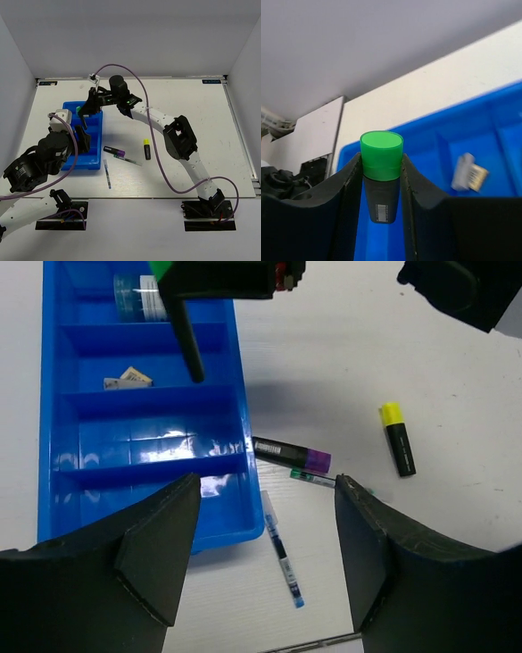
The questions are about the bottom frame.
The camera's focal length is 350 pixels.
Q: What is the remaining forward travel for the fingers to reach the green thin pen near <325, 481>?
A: 6.5 inches
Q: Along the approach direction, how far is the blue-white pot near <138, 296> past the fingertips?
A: 12.0 inches
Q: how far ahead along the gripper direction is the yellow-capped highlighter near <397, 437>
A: 9.1 inches
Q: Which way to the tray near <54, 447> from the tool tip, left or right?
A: left
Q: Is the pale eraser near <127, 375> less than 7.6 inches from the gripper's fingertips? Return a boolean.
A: false
